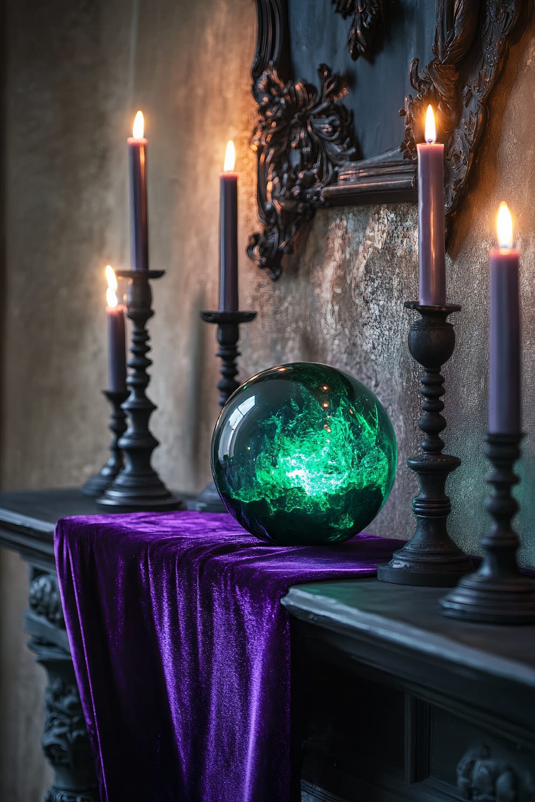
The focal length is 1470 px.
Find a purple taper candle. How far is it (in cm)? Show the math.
Pixel: (504, 331)
Edges: (504, 203), (504, 432)
Apparent size = 432 - 203 = 229 px
Physical size ≈ 16.4 cm
Depth = focal length · physical size / apparent size = 1470 · 16.4 / 229 = 105.3 cm
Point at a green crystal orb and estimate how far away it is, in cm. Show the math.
Pixel: (303, 455)
Edges: (216, 423), (391, 486)
Apparent size = √((391 - 216)² + (486 - 423)²) = 186 px
Physical size ≈ 15.9 cm
Depth = focal length · physical size / apparent size = 1470 · 15.9 / 186 = 125.7 cm
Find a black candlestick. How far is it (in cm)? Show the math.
Pixel: (430, 464)
Edges: (427, 585), (435, 308)
Apparent size = √((435 - 427)² + (585 - 308)²) = 277 px
Physical size ≈ 22.1 cm
Depth = focal length · physical size / apparent size = 1470 · 22.1 / 277 = 117.3 cm
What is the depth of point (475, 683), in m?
0.99
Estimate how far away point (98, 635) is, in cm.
142.2
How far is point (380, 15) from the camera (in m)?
1.43
